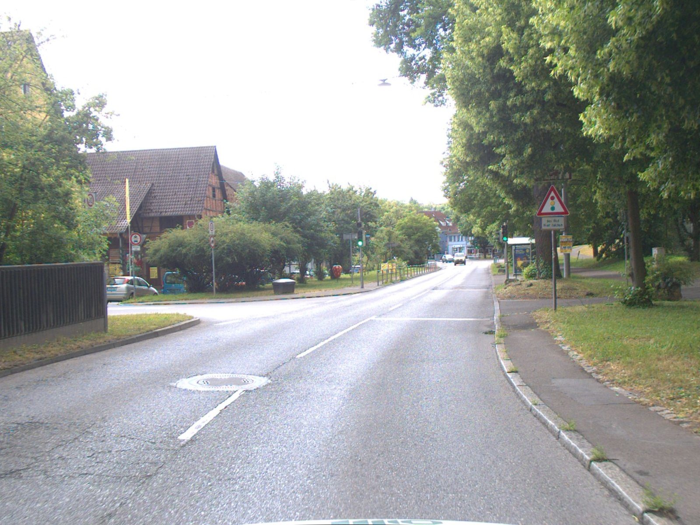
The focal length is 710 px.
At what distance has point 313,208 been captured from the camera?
151ft

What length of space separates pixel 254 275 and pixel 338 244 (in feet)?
42.9

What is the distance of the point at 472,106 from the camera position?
50.7 feet

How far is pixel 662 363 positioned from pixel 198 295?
31.9m

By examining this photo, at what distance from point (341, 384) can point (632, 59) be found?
4910 millimetres

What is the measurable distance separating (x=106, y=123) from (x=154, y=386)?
9972 mm

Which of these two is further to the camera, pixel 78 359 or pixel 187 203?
pixel 187 203

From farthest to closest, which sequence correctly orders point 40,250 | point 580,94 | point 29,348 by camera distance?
point 40,250 → point 29,348 → point 580,94

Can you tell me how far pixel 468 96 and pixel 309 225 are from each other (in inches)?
1159

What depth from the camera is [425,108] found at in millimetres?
32589

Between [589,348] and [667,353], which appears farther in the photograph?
[589,348]

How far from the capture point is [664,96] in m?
7.60

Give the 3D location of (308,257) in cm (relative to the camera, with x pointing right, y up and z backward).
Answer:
(-287, 31, -4834)

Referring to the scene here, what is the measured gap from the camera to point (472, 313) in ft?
71.3

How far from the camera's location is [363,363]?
10999 mm

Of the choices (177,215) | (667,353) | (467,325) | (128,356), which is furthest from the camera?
(177,215)

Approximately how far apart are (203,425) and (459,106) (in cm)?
1066

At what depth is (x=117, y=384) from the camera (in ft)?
29.0

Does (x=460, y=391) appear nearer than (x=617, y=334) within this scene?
Yes

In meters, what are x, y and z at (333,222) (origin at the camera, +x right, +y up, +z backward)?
(-1.24, 2.86, -53.78)

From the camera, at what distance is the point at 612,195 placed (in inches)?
627

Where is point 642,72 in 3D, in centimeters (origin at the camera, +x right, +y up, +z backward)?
(300, 185, -723)

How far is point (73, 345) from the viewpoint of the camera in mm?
11326
